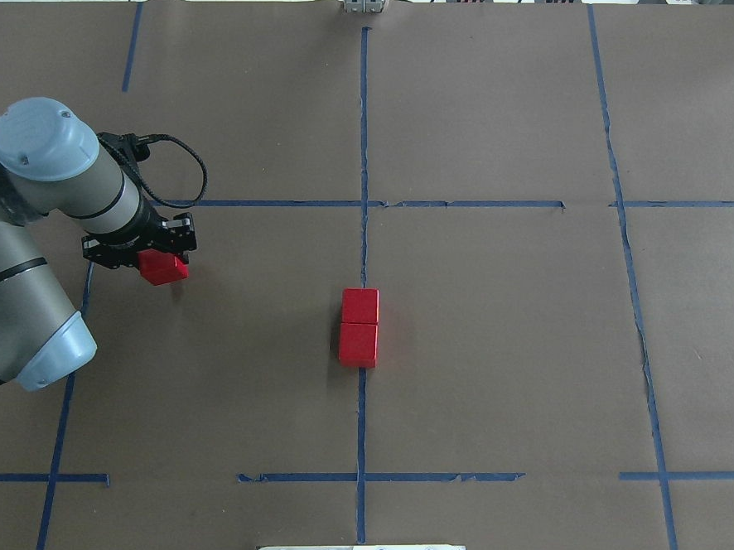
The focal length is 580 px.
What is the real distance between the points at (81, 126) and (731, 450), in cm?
86.4
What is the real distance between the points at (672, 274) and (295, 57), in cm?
69.9
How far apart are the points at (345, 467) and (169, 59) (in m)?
0.729
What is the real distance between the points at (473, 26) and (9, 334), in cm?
86.2
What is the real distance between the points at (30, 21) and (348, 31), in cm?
56.3
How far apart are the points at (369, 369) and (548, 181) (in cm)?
41.2
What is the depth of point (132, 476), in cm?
75.4
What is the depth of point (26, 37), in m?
1.010
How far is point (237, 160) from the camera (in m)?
0.926
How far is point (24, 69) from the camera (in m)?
0.980
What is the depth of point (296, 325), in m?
0.828
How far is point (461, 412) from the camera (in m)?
0.789
